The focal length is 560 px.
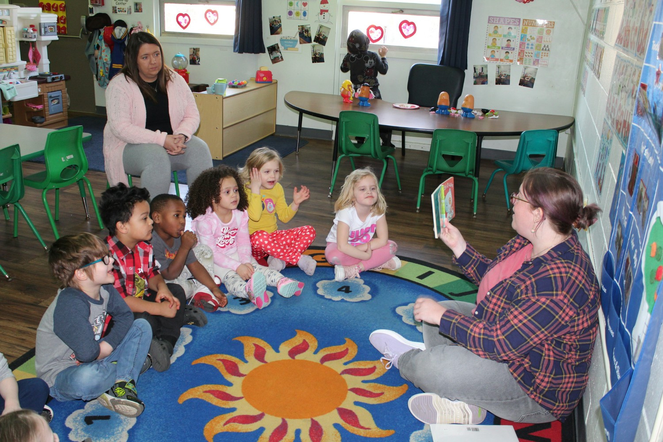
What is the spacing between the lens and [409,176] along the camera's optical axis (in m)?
5.36

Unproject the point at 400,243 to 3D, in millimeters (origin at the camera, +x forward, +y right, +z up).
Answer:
(3770, 464, -150)

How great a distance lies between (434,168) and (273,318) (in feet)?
6.91

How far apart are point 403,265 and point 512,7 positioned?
356 cm

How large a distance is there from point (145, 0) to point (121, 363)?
5.70 m

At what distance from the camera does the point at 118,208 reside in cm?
237

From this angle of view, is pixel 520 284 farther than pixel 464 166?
No

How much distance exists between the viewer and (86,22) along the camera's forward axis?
21.5ft

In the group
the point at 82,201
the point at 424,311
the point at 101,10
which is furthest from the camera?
the point at 101,10

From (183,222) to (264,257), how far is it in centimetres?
75

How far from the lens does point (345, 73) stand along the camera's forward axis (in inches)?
246

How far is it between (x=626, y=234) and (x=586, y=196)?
1525 millimetres

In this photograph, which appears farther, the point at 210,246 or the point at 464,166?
the point at 464,166

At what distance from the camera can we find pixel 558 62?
223 inches

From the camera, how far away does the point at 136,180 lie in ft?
15.9

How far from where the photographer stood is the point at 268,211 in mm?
3277

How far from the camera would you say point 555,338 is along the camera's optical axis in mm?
1803

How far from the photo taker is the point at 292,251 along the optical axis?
3.24 metres

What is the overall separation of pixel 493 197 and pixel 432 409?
3.12 m

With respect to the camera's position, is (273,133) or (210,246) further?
(273,133)

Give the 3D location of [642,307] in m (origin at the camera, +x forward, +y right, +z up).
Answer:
(1.22, 0.68, -0.19)

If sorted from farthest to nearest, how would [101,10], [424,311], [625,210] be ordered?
1. [101,10]
2. [424,311]
3. [625,210]

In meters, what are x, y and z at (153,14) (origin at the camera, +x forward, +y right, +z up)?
(6.66, -2.12, 2.45)
